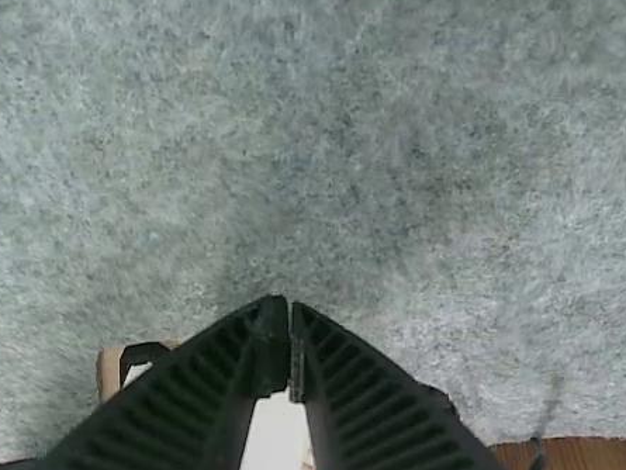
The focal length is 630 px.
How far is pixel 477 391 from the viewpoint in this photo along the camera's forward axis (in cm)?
23.8

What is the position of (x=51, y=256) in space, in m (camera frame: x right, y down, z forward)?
(-0.090, 0.007, 0.221)

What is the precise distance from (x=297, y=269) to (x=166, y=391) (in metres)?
0.111

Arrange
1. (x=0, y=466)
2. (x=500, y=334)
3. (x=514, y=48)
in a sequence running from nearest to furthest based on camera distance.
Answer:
(x=514, y=48) → (x=500, y=334) → (x=0, y=466)

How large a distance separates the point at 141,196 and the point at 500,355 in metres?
0.135

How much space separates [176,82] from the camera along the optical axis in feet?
0.584

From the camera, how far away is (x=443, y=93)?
0.564 ft

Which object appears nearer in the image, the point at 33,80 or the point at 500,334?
the point at 33,80

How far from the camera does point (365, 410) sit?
4.01 inches

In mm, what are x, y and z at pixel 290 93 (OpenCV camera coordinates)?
(-6, -40, 177)

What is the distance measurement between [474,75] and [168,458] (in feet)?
0.409

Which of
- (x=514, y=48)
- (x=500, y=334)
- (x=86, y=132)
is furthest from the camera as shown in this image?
(x=500, y=334)

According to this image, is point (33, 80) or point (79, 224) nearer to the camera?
point (33, 80)

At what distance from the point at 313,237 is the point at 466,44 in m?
0.076

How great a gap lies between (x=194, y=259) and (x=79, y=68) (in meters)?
0.069

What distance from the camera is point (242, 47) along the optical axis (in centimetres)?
17.0

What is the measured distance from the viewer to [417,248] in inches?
8.00

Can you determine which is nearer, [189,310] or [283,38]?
[283,38]

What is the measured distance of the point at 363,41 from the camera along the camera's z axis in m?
0.166

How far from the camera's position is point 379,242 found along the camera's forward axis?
0.666 feet

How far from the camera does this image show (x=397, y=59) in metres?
0.168

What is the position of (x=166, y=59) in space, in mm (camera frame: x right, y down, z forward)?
(-40, -48, 174)

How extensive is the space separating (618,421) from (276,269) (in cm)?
14.2
